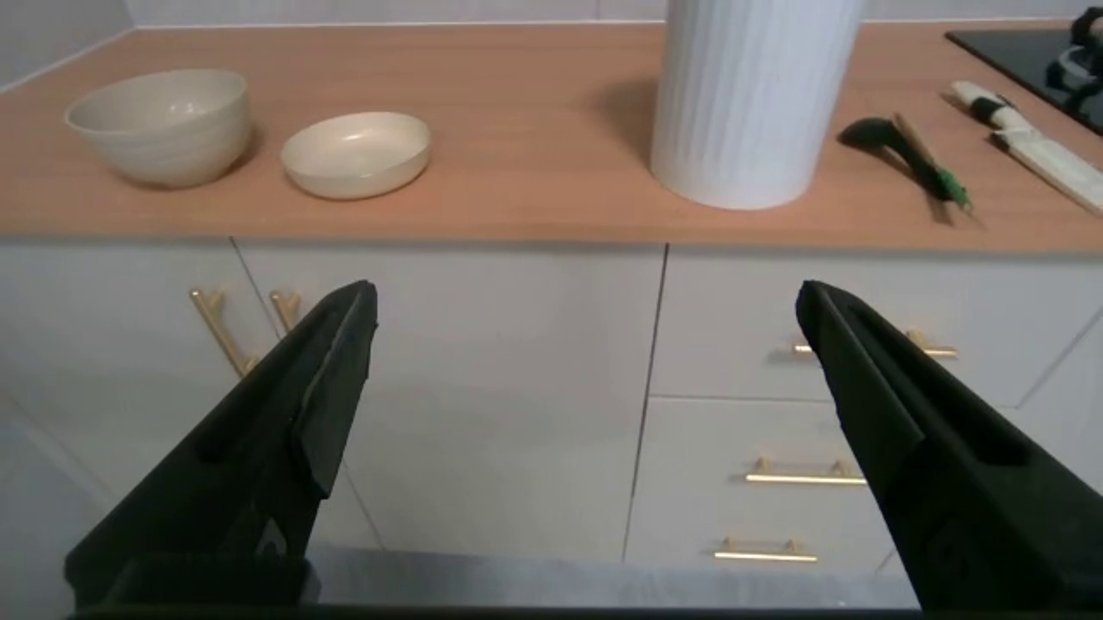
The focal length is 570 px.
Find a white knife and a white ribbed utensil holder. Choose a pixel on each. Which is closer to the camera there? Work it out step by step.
White knife: at (1043, 154), depth ≈ 50.6 cm
White ribbed utensil holder: at (755, 59), depth ≈ 38.3 cm
Compare the depths: 38.3 < 50.6
Answer: white ribbed utensil holder
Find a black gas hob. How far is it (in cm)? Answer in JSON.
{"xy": [1052, 59], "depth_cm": 68.8}
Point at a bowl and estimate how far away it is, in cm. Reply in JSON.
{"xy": [197, 135], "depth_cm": 45.2}
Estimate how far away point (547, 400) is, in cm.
64.9
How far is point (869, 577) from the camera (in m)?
0.940
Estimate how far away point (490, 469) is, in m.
0.786
